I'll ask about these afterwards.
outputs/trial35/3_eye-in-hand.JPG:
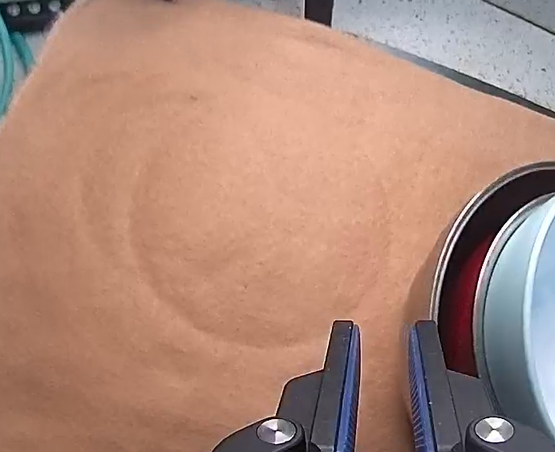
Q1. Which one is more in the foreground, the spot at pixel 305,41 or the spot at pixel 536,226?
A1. spot at pixel 536,226

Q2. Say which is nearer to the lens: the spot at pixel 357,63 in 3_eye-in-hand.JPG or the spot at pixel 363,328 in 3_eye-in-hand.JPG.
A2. spot at pixel 363,328 in 3_eye-in-hand.JPG

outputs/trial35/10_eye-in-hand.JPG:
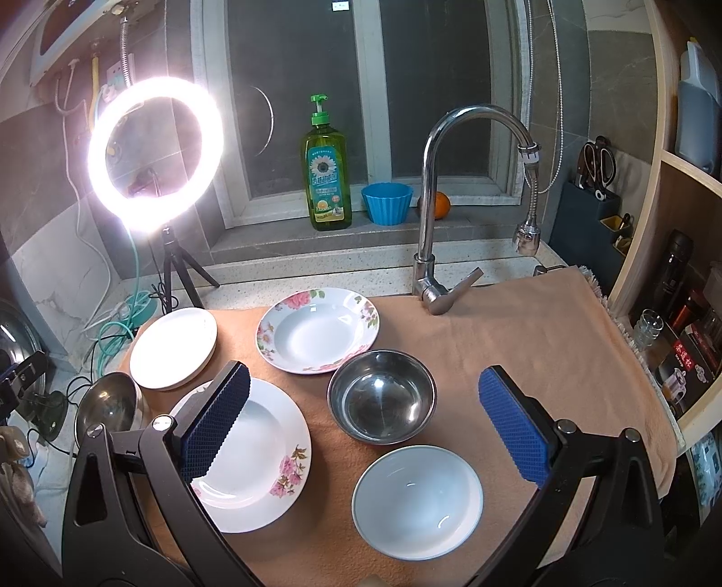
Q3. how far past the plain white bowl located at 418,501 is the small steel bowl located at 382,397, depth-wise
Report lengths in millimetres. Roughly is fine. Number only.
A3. 96

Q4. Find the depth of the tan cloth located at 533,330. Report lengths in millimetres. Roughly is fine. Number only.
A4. 377

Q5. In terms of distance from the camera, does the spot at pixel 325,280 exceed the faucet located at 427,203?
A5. Yes

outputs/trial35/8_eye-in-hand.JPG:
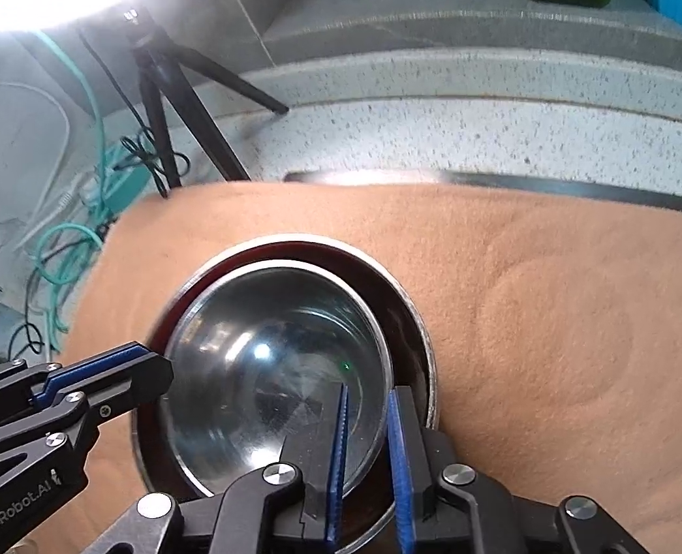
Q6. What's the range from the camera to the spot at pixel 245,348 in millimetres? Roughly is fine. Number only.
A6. 177

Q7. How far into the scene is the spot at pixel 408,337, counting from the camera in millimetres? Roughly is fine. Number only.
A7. 146

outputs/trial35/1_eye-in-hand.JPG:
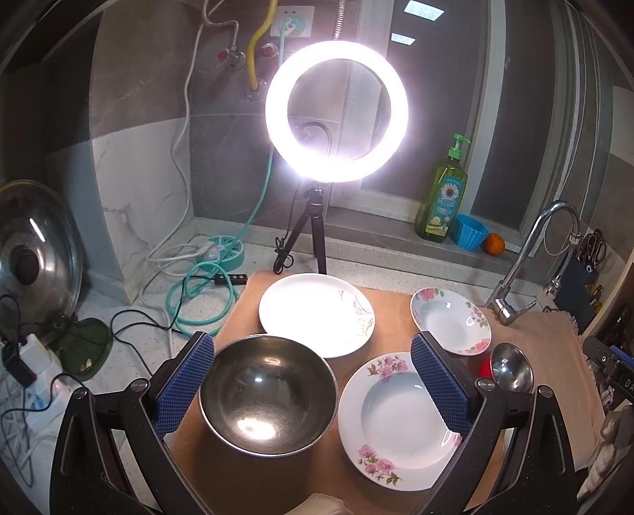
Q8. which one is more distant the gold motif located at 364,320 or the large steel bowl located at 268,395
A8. gold motif

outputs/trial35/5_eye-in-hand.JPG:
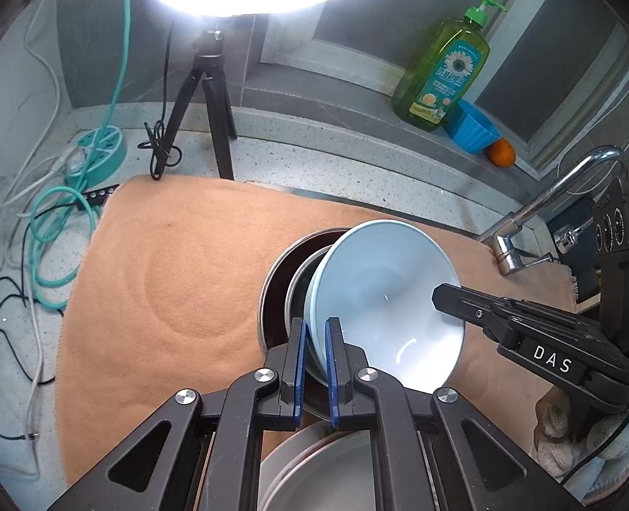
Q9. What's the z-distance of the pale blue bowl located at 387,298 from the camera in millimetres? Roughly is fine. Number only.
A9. 166

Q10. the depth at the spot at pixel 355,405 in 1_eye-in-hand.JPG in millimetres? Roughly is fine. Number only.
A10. 255

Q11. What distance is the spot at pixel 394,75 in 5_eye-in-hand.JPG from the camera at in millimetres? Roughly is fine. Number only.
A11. 371

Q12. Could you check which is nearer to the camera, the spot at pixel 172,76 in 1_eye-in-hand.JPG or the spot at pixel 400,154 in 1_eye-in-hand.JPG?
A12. spot at pixel 172,76 in 1_eye-in-hand.JPG

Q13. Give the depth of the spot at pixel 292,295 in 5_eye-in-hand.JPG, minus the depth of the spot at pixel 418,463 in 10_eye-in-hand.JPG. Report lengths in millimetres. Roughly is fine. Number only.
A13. -50

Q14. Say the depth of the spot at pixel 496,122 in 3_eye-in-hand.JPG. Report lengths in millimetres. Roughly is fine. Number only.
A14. 262

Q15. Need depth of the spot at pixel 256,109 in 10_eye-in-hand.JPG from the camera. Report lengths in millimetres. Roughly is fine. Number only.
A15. 506

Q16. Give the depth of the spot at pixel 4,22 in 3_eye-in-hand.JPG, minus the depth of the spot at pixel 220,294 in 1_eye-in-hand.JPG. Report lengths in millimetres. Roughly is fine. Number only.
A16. -224

